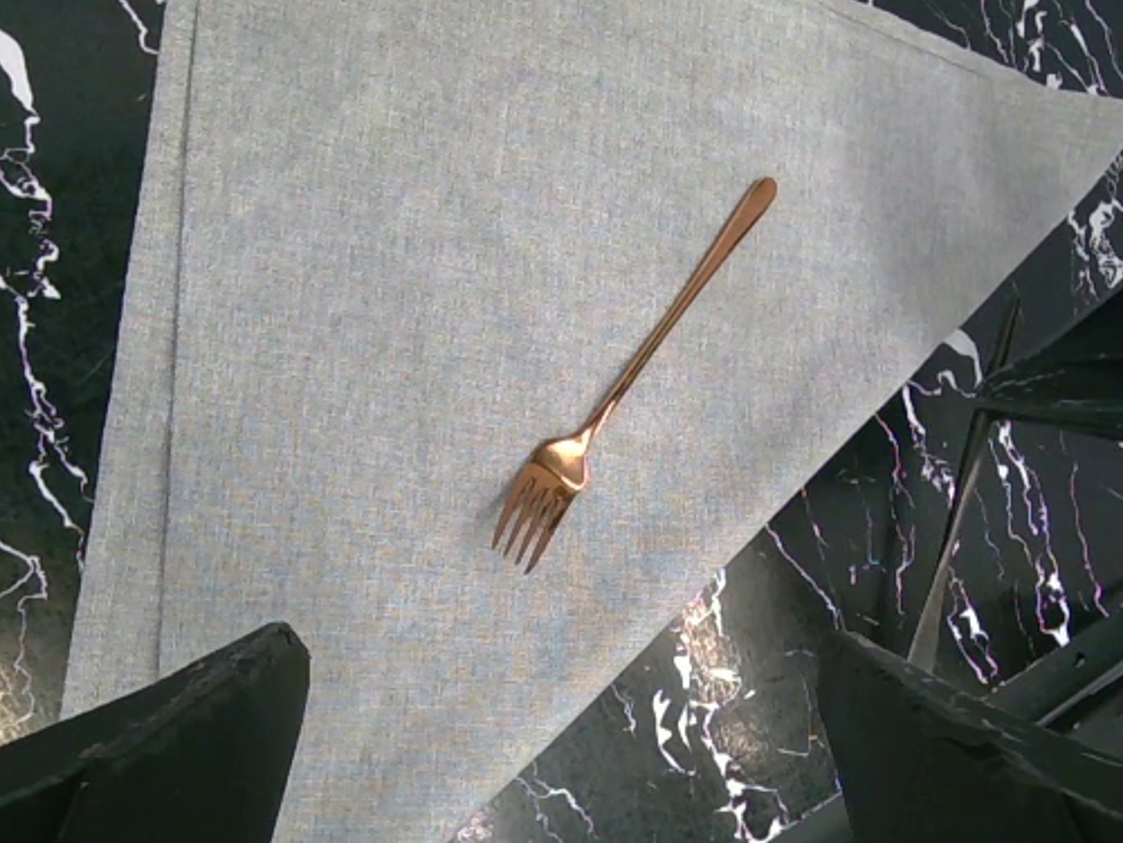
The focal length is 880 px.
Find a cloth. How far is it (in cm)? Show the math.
Position in the image: (427, 203)
Edge pixels: (160, 68), (693, 593)
Size in pixels = √((693 − 160)² + (593 − 68)²) = 748 px
Physical size ≈ 26.8 cm
Depth = focal length × physical size ÷ size in pixels = 880 × 26.8 ÷ 748 = 31.5 cm
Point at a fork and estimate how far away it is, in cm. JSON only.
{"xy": [553, 477], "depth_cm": 33.8}
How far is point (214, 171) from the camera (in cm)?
29.1
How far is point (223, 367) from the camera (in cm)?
29.1
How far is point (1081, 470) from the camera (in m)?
0.477
